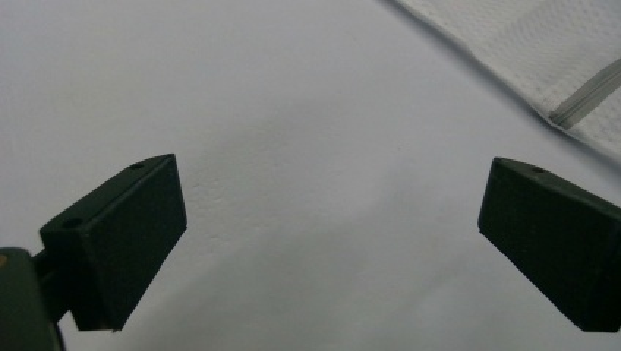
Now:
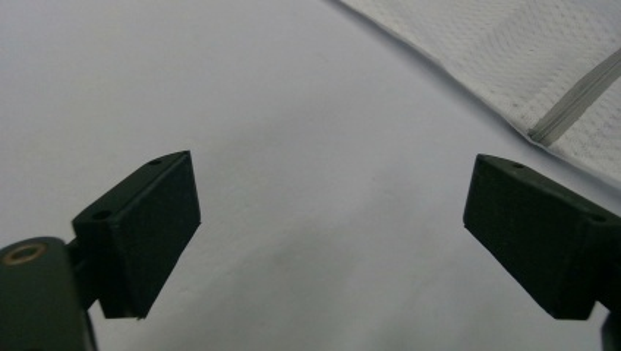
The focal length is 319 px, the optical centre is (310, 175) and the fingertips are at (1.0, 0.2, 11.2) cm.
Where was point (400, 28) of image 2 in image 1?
[428, 12]
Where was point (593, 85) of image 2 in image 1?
[614, 76]
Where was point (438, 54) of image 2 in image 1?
[464, 38]
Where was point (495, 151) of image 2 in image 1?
[515, 133]
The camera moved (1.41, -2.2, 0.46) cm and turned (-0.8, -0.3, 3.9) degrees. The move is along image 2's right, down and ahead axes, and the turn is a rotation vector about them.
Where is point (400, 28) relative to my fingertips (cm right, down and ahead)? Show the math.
In image 1: (428, 12)
Lens distortion: small
Without the rotation = (428, 12) rotated by (0.8, 0.3, -3.9) degrees = (419, -2)
Parallax in y = -2 - 28 = -30 px
Pixels from centre = -2 - 175 = -177 px
Depth = (focal length * move down - pixels from centre * move ahead) / parallax = (319 * (-2.2) - (-177) * 0.46) / (-30) = (-701.8 - (-81.42)) / (-30) = -620.38 / (-30) = 20.7 cm
Right of the camera = (x - centre x) * depth / focal length = (400 - 310) * 20.7 / 319 = 5.8 cm
Down from the camera = (y - centre y) * depth / focal length = (28 - 175) * 20.7 / 319 = -9.5 cm
From the fingertips = (right, down, depth) - fingertips = (5.8, -9.5, 20.7) - (1.0, 0.2, 11.2) = (4.8, -9.7, 9.5) cm
Between the fingers? no
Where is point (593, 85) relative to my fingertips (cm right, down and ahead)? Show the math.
In image 1: (614, 76)
Lens distortion: small
Without the rotation = (614, 76) rotated by (0.8, 0.3, -3.9) degrees = (611, 50)
Parallax in y = 50 - 85 = -35 px
Pixels from centre = 50 - 175 = -125 px
Depth = (focal length * move down - pixels from centre * move ahead) / parallax = (319 * (-2.2) - (-125) * 0.46) / (-35) = (-701.8 - (-57.5)) / (-35) = -644.3 / (-35) = 18.4 cm
Right of the camera ~ 16.5 cm
Down from the camera ~ -5.3 cm
From the fingertips = (right, down, depth) - fingertips = (16.5, -5.3, 18.4) - (1.0, 0.2, 11.2) = (15.5, -5.5, 7.2) cm
Between the fingers? no
